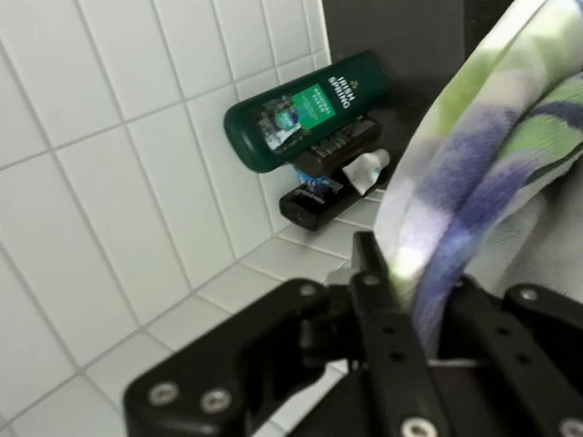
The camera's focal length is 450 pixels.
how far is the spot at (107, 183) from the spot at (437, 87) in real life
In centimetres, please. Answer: 40.7 cm
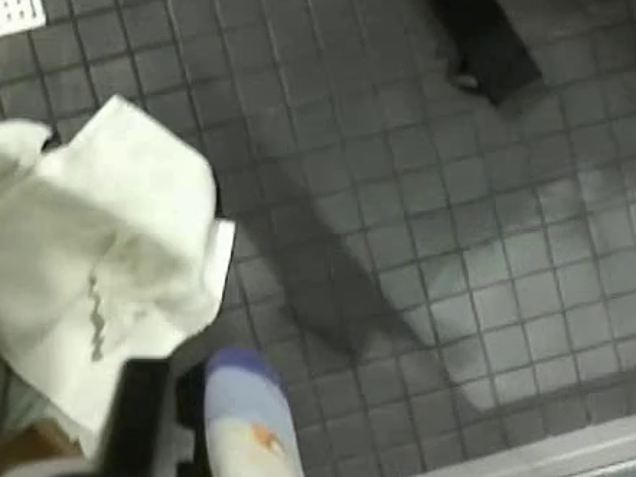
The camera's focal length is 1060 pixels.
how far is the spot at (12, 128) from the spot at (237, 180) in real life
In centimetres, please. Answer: 24.3 cm
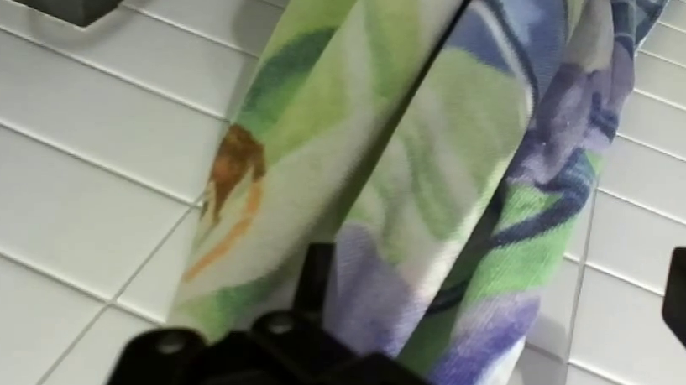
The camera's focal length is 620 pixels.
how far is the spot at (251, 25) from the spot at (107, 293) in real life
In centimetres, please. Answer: 24.7 cm
